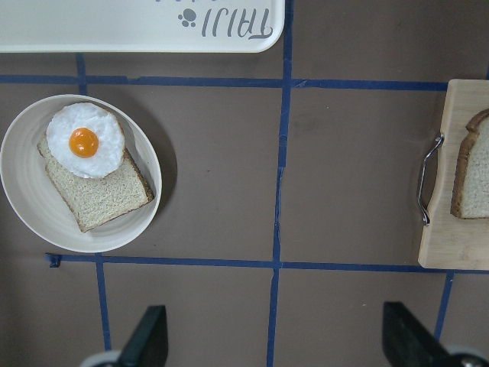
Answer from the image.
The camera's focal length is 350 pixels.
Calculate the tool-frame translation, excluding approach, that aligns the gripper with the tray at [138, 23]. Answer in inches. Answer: left 5.3, up 8.6
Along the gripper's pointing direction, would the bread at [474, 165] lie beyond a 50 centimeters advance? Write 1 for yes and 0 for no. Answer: 0
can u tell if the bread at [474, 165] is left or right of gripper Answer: right
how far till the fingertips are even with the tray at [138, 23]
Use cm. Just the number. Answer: 26.4
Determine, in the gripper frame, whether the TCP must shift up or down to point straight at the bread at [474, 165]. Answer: up
